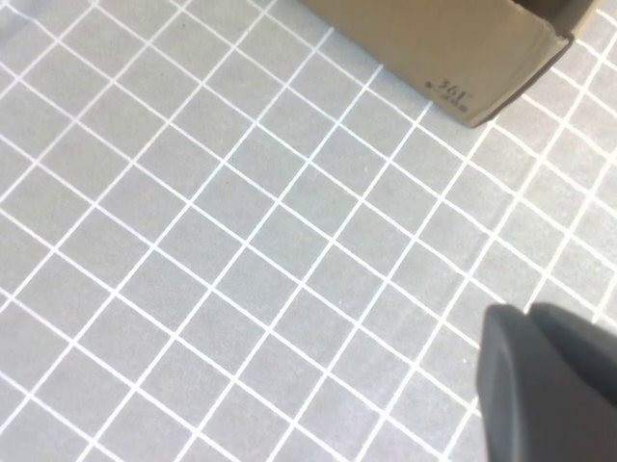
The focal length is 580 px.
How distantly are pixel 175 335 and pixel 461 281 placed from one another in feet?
0.670

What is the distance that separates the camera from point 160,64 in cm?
42.1

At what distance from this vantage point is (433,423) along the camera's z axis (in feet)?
1.285

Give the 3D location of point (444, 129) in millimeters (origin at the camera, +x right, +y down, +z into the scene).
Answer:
(111, -84, 449)

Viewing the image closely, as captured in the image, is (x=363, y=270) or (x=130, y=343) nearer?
(x=130, y=343)

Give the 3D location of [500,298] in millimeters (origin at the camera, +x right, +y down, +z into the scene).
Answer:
(145, 44, 422)

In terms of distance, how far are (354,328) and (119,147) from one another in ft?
0.670

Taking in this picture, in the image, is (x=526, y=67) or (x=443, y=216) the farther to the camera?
(x=443, y=216)

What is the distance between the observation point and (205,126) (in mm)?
415

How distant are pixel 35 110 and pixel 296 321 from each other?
0.228m

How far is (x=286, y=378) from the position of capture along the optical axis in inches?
15.03

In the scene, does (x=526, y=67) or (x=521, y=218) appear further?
(x=521, y=218)

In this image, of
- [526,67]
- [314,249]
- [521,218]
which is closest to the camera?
[526,67]

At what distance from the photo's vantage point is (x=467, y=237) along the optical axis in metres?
0.430

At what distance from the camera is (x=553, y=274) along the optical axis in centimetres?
43.5

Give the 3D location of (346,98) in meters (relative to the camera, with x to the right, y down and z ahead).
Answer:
(0.035, -0.106, 0.441)

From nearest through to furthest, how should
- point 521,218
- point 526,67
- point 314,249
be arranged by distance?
point 526,67
point 314,249
point 521,218

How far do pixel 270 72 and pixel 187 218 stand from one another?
0.129m

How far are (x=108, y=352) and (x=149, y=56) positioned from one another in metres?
0.211

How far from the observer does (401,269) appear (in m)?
0.415

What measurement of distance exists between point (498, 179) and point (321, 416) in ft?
0.731

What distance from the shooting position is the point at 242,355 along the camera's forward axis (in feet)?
1.248

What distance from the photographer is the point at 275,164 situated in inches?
16.45
